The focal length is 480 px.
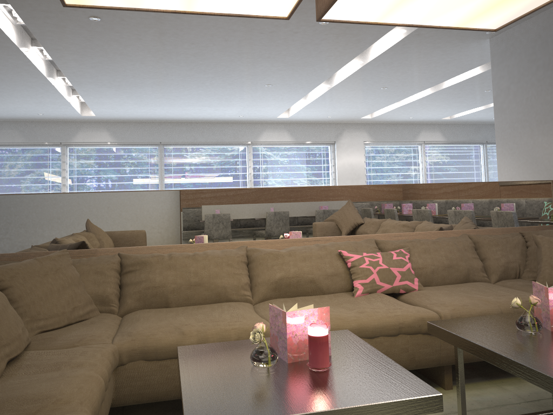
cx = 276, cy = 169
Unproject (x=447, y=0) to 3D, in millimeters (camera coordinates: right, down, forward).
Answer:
(866, -856, 2418)

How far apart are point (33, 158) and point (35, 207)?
6.88m

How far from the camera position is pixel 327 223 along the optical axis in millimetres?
3026

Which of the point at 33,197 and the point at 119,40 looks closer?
the point at 33,197

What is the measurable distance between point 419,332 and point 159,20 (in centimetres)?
325

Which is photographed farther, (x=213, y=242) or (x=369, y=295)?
(x=213, y=242)

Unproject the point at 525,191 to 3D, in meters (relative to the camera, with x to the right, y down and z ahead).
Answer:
(1.76, 0.15, 3.38)

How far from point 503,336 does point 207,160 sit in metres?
8.12

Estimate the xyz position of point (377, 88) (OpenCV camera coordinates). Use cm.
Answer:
(146, -118, 693)

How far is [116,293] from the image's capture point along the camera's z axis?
94.6 inches

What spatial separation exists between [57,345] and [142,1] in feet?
5.18

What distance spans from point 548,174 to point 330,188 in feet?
7.58

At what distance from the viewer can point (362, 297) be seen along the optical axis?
8.24 feet

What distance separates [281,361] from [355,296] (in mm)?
1082

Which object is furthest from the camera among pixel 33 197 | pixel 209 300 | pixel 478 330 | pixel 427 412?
pixel 33 197

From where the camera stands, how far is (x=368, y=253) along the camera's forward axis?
270 centimetres

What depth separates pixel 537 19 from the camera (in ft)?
13.9

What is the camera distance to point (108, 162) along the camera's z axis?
29.7 feet

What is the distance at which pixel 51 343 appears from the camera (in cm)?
190

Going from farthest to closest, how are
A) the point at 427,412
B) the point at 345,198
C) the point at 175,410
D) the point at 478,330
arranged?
the point at 345,198
the point at 175,410
the point at 478,330
the point at 427,412

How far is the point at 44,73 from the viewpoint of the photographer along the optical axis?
18.7ft

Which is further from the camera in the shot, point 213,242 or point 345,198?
point 345,198

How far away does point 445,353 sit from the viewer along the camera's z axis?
7.29 ft
